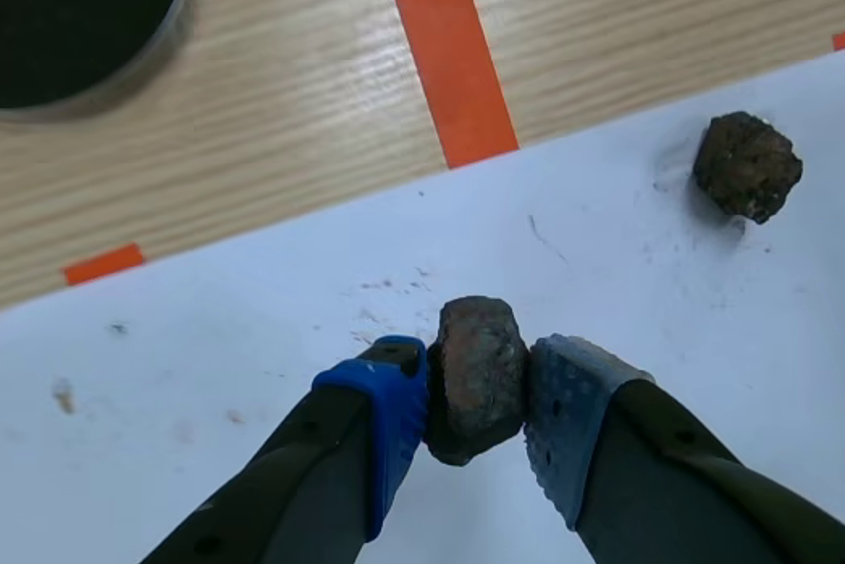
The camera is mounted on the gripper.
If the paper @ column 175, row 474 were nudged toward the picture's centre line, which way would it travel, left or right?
right
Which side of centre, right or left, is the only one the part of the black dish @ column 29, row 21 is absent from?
right
